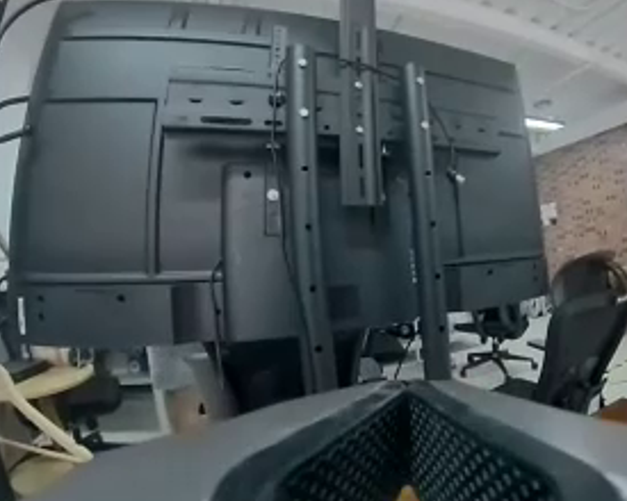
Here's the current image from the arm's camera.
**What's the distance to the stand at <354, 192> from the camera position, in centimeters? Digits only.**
57.9

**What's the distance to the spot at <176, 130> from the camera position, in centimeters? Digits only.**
55.0

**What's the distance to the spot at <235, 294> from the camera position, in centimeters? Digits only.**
59.2

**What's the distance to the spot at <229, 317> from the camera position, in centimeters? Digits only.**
59.1

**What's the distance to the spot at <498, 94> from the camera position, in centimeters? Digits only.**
76.5

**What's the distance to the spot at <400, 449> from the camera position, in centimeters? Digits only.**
10.3

